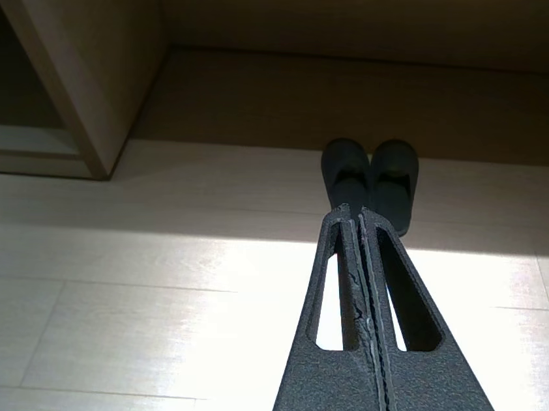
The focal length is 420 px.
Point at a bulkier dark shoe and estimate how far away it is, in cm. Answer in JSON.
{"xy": [395, 167], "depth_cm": 92.8}
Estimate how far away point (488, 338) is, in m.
0.758
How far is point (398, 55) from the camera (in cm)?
120.1
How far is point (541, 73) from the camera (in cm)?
123.2
